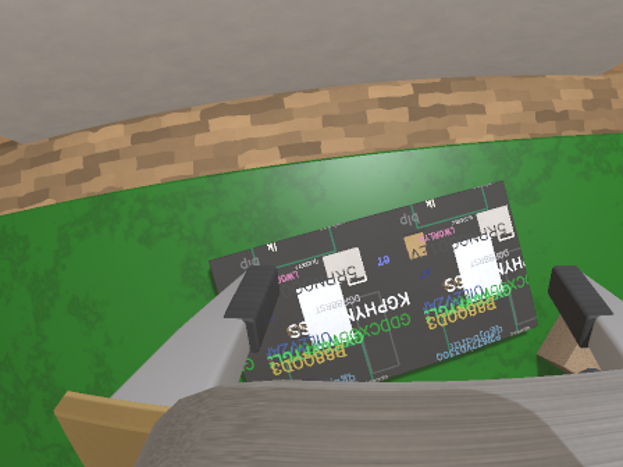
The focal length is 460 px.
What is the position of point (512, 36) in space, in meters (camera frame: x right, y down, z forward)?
(0.406, -0.416, 0.828)

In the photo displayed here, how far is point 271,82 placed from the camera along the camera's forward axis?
100.4 cm

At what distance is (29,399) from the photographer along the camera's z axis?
1.151ft

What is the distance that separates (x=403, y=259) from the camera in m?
0.33

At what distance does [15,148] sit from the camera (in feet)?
3.55

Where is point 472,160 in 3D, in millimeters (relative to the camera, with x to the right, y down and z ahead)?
(130, -60, 355)

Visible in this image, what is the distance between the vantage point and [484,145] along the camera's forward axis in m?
0.35

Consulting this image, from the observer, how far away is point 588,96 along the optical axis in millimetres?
1085

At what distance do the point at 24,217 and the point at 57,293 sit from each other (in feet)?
0.24

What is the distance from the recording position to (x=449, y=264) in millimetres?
329

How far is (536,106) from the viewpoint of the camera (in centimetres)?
108.4
